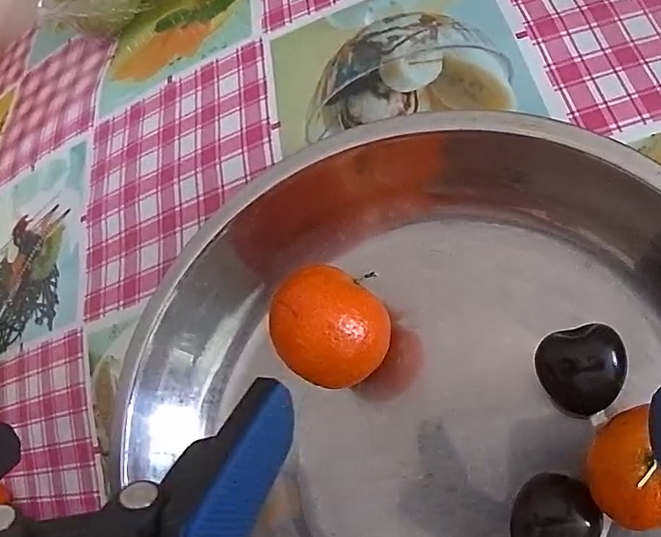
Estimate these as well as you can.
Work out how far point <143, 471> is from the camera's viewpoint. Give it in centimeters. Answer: Approx. 18.8 centimeters.
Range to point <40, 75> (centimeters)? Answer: Approx. 38.5 centimeters.
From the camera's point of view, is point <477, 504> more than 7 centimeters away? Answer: Yes.
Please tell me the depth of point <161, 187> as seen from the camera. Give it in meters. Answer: Approx. 0.266 meters.
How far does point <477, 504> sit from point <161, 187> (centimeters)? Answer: Approx. 20.5 centimeters.
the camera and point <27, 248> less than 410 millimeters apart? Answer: Yes.
